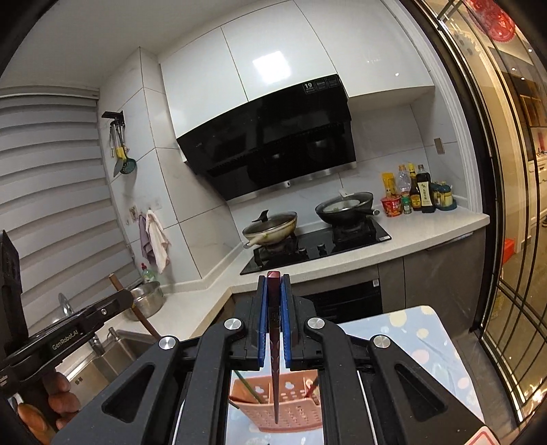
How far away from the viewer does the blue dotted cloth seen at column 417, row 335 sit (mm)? Around 401 mm
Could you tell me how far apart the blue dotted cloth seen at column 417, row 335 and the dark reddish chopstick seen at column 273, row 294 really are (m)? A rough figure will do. Around 0.52 m
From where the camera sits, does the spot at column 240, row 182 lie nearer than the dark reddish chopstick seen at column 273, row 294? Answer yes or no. No
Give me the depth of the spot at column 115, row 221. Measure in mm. Around 1020 mm
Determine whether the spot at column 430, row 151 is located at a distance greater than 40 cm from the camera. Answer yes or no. Yes
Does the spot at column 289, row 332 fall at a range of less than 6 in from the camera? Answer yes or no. Yes
